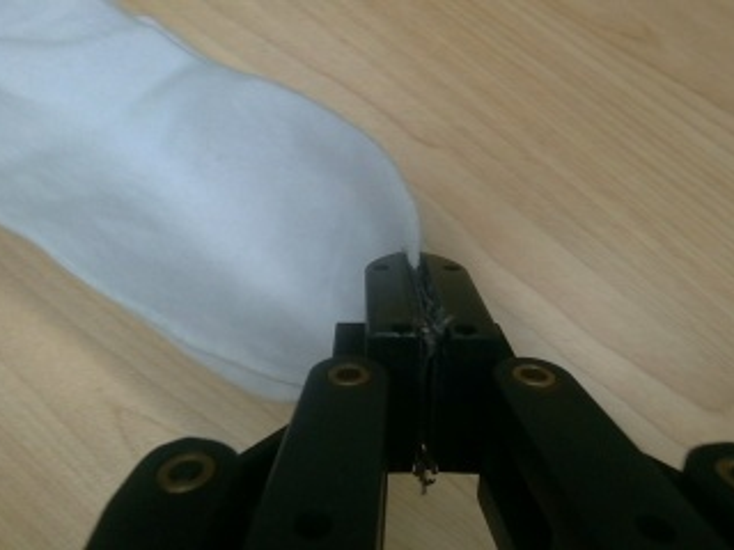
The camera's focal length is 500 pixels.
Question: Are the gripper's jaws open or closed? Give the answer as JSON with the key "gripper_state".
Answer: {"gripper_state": "closed"}

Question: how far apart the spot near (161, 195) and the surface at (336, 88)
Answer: About 71 mm.

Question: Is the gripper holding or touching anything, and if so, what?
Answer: The gripper is pinching the edge of a piece of pale, light blue or white fabric.

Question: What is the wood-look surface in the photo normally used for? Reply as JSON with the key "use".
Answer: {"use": "putting or working on things"}

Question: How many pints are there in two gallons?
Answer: 16 pints

